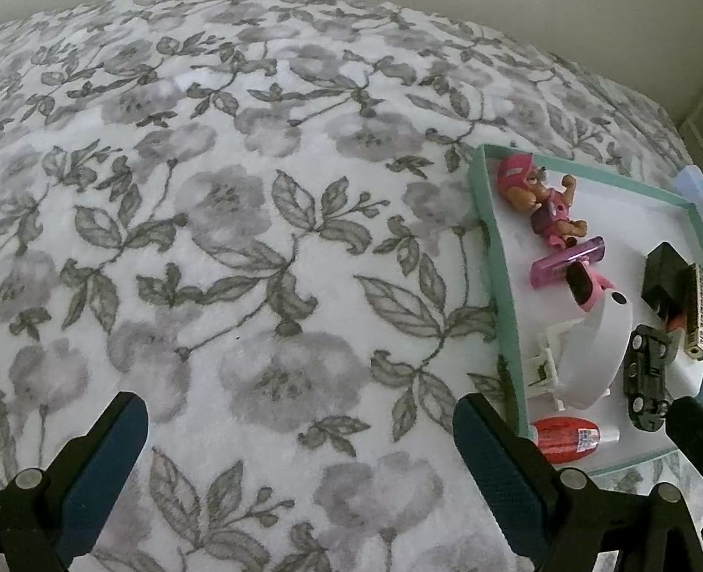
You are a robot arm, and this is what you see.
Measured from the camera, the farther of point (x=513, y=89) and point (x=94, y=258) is point (x=513, y=89).
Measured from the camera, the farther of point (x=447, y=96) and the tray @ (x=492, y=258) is point (x=447, y=96).
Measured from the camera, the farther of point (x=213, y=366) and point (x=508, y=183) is point (x=508, y=183).
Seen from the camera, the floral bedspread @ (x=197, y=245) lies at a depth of 23.5 cm.
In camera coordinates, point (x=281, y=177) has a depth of 26.6 cm.
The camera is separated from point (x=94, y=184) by 24.6 cm.
